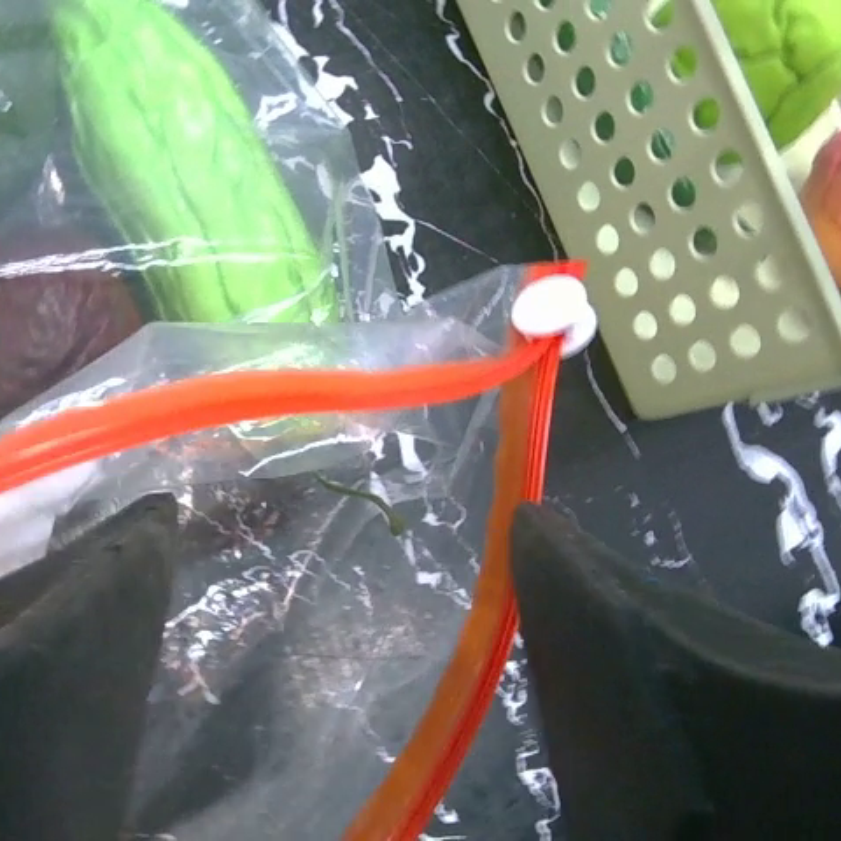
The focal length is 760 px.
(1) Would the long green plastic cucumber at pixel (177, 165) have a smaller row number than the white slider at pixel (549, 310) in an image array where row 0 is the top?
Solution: Yes
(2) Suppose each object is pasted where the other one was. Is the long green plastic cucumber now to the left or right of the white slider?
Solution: Right
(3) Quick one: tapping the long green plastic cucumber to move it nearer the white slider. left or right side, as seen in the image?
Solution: Left
